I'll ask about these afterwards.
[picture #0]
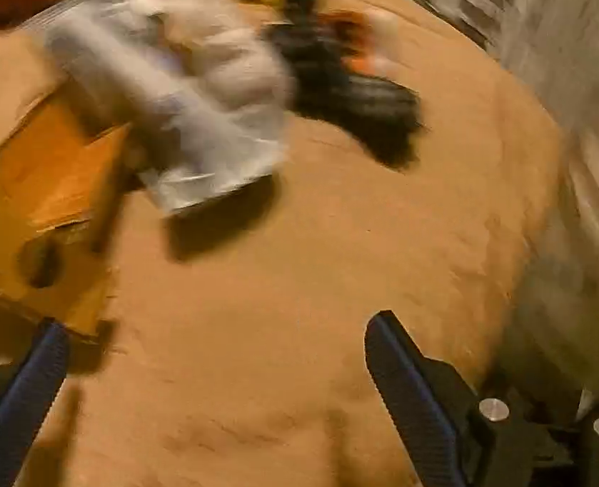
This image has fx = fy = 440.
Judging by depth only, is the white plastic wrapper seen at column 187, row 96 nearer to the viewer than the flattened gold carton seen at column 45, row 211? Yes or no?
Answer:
no
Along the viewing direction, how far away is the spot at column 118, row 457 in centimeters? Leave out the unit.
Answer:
10.8
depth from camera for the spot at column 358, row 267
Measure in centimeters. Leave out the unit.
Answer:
18.9
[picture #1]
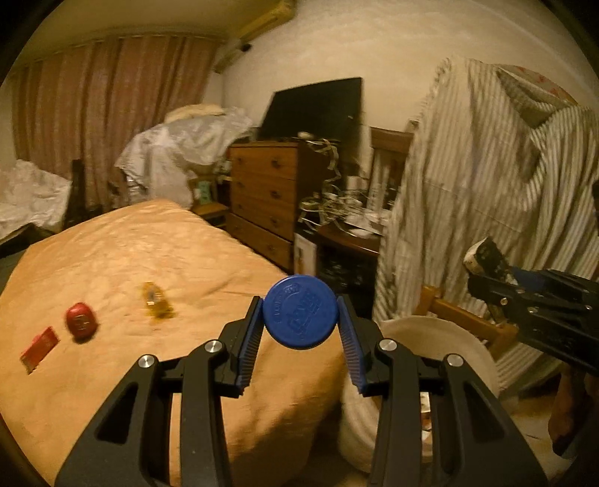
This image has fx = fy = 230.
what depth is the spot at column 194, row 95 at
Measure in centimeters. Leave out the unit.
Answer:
208.4
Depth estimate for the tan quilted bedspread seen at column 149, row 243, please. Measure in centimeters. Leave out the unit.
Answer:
67.0
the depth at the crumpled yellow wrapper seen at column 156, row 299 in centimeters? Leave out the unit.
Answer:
37.1
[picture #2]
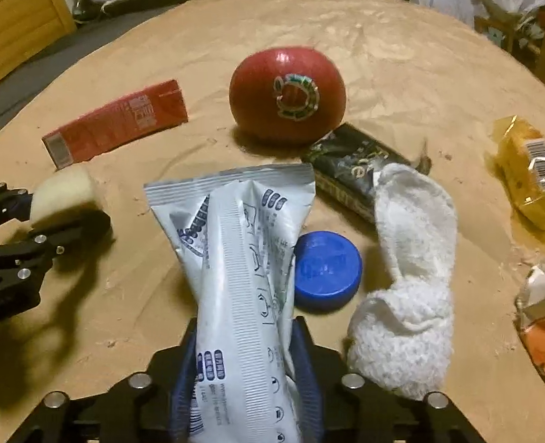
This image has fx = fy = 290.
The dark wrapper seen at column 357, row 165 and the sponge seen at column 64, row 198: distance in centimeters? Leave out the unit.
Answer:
15.6
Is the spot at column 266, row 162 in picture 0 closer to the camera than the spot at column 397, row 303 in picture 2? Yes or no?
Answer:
no
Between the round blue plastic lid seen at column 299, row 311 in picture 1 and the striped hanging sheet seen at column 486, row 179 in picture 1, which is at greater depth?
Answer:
striped hanging sheet
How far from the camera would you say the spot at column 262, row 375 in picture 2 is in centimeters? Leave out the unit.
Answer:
7.4
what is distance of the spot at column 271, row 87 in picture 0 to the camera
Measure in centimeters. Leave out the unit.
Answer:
20.0
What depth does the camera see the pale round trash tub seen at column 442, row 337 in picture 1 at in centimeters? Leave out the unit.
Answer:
34.9
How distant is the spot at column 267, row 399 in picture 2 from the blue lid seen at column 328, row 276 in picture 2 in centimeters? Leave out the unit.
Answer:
6.2
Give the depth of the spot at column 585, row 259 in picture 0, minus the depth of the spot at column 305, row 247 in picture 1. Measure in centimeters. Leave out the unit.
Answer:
-93.6
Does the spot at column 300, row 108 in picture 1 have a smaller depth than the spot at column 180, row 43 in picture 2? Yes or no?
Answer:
no
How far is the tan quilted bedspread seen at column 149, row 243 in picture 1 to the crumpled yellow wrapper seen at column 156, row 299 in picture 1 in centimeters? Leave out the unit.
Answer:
40.3
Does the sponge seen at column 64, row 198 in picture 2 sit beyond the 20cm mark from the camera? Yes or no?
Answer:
no
